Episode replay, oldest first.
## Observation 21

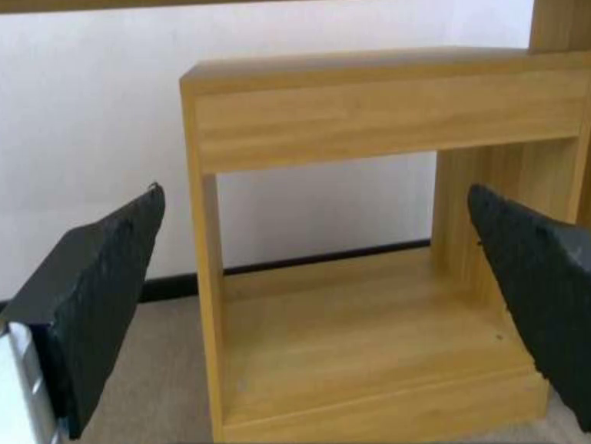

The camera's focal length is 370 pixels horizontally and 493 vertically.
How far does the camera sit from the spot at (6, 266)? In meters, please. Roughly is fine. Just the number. 0.96
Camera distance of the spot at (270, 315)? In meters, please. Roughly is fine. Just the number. 0.79
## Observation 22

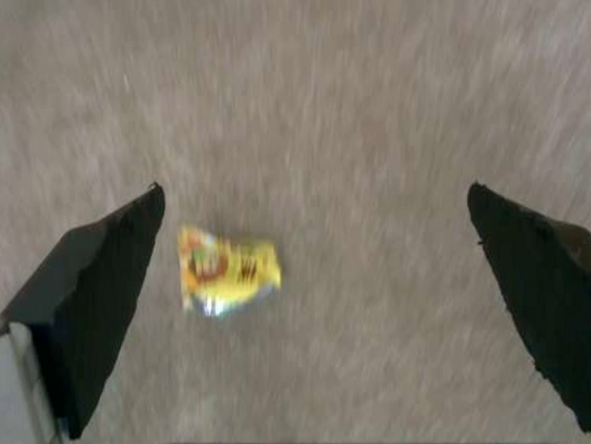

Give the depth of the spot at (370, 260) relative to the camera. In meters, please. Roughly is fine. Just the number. 0.33
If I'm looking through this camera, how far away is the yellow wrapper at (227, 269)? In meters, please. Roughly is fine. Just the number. 0.33
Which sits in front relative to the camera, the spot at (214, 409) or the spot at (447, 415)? spot at (447, 415)
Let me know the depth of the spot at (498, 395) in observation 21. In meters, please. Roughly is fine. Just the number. 0.67
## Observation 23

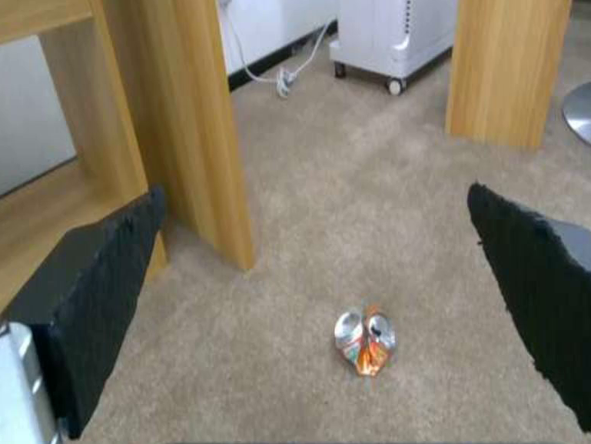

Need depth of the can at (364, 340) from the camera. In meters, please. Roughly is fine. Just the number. 0.58
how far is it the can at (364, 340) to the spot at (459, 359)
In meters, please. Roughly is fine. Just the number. 0.15
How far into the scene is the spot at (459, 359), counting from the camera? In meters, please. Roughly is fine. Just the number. 0.58
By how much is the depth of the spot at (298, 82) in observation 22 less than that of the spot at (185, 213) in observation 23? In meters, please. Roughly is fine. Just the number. 0.46
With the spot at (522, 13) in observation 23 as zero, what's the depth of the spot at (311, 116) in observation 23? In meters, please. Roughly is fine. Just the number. 0.37
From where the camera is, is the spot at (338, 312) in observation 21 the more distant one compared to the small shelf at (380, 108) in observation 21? Yep
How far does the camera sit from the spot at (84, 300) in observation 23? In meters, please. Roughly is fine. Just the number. 0.08
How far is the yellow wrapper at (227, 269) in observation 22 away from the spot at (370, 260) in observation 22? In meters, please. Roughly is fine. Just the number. 0.13
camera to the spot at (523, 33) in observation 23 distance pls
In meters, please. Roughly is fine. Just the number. 0.85
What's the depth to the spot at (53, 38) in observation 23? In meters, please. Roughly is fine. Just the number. 0.74
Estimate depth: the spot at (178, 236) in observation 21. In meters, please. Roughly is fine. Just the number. 1.02
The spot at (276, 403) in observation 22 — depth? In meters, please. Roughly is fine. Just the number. 0.34
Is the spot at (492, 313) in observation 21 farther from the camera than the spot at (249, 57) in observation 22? Yep
